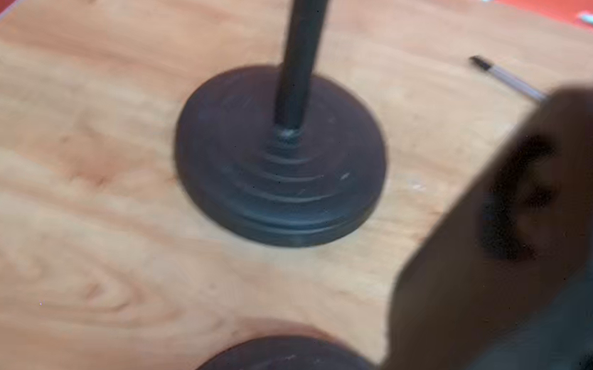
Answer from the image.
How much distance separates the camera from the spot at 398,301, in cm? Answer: 7.9 centimeters
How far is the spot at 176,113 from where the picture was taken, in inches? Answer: 10.9 inches
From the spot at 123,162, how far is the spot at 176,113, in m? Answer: 0.045 meters
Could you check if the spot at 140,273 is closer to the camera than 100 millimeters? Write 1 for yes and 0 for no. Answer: 0
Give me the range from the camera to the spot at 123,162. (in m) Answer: 0.248 meters
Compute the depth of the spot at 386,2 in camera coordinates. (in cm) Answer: 39.3 centimeters
